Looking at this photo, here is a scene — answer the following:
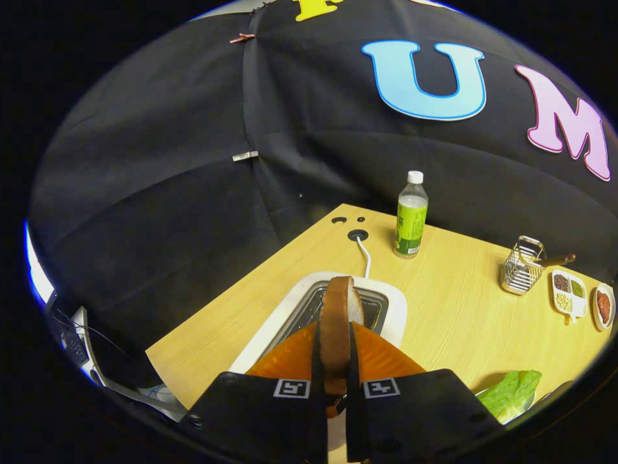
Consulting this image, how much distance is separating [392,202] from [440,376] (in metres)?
0.65

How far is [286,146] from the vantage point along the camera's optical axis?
2.525 feet

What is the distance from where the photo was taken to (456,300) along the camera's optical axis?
0.31 m

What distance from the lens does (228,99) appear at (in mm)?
647

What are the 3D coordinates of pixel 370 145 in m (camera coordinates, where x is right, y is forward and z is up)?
(0.178, 0.575, 0.306)

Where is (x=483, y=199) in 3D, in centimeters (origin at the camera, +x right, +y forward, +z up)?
(46.4, 42.3, 11.0)

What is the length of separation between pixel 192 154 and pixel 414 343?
888mm

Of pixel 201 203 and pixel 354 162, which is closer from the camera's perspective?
pixel 354 162

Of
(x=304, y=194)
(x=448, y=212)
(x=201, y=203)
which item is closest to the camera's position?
(x=448, y=212)

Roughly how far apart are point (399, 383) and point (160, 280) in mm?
876

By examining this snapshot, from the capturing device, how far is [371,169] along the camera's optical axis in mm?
622

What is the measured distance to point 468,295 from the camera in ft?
1.01

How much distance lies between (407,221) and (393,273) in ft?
0.43

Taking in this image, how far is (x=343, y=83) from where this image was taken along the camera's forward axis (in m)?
0.49

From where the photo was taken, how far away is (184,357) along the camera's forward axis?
29.5 cm

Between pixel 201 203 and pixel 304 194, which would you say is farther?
pixel 304 194

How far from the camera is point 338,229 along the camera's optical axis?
1.989ft

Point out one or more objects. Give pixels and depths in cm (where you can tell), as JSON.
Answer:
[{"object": "toaster", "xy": [392, 309], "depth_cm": 16.5}, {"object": "bread slice", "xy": [338, 316]}]
